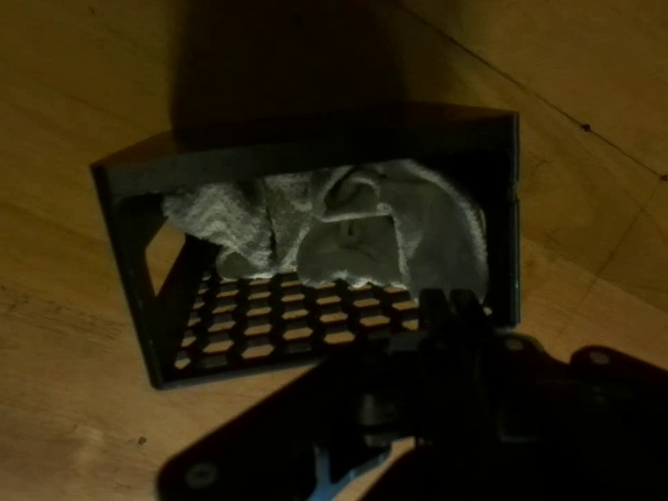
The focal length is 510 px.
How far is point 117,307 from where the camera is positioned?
0.30 meters

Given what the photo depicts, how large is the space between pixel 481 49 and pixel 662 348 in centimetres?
25.7

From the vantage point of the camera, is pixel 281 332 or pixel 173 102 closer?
pixel 281 332

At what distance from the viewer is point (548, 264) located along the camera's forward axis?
0.33m

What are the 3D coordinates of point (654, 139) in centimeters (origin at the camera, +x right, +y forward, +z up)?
(20.1, 31.2, 7.0)

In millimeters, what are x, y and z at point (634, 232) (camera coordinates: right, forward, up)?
(201, 332, 12)

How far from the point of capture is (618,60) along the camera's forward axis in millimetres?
294

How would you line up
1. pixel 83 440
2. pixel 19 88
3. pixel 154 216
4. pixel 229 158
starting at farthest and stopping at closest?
pixel 83 440 > pixel 19 88 > pixel 154 216 > pixel 229 158

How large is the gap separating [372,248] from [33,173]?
0.19 metres

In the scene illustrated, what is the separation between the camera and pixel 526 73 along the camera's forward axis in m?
0.29

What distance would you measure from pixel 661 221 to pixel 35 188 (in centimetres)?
38.1

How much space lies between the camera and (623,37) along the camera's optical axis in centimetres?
29.0

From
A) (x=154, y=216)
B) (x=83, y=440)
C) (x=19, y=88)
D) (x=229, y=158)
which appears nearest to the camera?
(x=229, y=158)

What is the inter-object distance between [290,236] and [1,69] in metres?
0.17

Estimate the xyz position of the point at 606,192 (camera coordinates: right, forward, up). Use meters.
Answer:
(0.175, 0.320, 0.037)

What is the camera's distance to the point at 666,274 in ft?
1.13

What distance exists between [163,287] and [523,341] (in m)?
0.13

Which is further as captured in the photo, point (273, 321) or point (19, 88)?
point (19, 88)

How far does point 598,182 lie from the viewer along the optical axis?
12.49 inches

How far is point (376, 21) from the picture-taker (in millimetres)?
273

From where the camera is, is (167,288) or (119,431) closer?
(167,288)

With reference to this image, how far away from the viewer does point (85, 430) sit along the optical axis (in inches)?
12.88

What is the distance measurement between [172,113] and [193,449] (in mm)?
222
